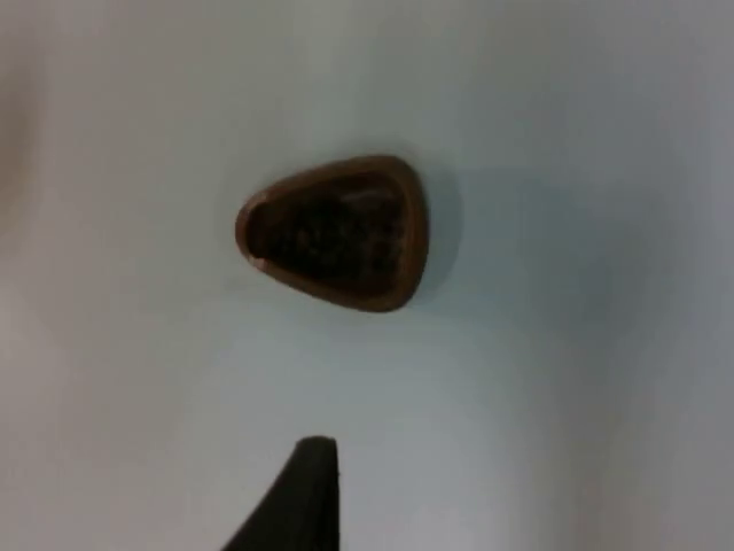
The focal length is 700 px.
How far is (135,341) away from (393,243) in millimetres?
153

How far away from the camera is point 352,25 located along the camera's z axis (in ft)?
1.228

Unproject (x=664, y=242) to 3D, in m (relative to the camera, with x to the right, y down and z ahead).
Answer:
(0.149, -0.026, 0.352)

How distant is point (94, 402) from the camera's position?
38.7cm

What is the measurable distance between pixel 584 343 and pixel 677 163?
10.1cm

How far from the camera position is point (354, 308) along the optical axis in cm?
35.3

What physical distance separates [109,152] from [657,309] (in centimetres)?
30.2

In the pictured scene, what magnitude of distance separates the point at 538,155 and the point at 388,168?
0.078m

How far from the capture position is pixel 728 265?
1.141 ft

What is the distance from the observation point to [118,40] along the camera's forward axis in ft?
1.277

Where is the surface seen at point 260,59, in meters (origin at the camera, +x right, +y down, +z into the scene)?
(-0.057, -0.128, 0.380)

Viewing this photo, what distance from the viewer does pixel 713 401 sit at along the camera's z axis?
1.139 feet

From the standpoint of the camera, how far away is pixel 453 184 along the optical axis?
36.5cm

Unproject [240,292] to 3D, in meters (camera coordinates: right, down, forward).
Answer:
(-0.068, -0.002, 0.378)

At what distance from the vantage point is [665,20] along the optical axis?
0.355 m

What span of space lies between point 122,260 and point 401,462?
0.187 m

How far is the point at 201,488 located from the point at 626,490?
0.220 meters

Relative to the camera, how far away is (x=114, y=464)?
1.261 ft
